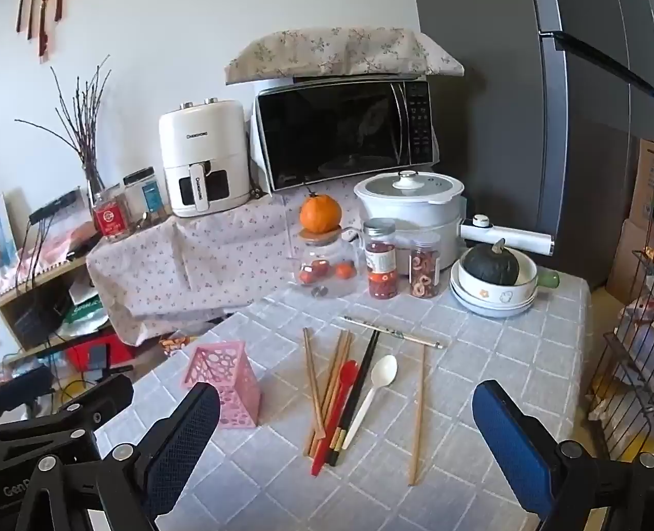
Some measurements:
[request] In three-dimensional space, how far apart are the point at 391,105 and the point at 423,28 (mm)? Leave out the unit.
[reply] 508
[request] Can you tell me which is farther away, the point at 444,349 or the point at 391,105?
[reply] point at 391,105
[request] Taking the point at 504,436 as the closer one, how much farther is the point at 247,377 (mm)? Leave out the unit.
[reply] 316
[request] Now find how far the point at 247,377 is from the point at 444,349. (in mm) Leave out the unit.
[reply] 303
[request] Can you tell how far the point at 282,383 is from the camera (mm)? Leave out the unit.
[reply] 453
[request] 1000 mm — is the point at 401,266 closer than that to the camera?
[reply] yes
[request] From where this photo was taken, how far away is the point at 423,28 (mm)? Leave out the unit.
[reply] 875
